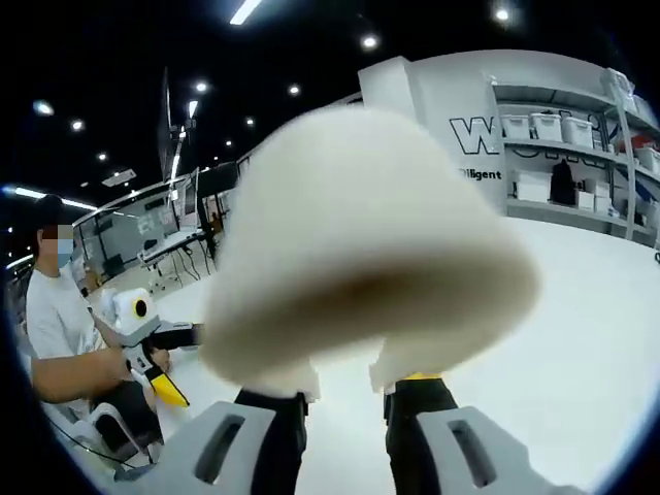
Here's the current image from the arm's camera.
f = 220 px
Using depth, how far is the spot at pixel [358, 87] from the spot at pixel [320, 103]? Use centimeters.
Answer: It's about 85.7 cm.
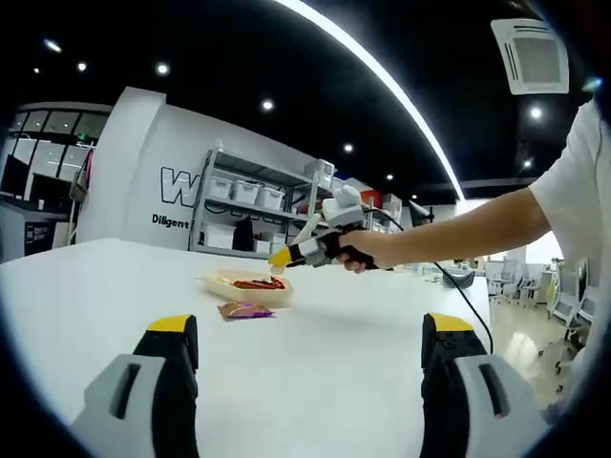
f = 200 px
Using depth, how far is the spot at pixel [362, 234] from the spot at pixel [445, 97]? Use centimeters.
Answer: It's about 294.9 cm.
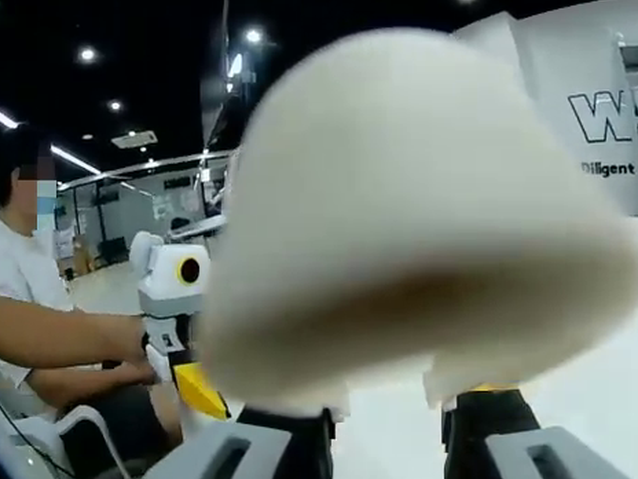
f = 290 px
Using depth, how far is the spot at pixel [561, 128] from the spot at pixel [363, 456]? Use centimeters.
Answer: It's about 283.5 cm.
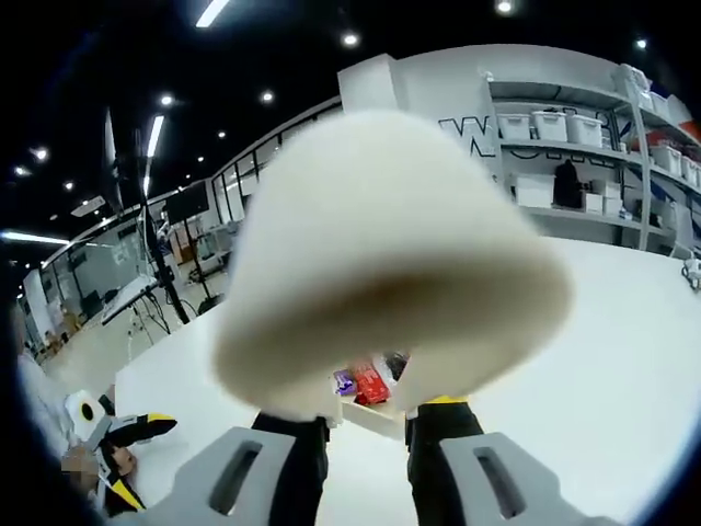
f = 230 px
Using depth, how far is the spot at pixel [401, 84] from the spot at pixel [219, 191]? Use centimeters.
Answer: It's about 520.2 cm.
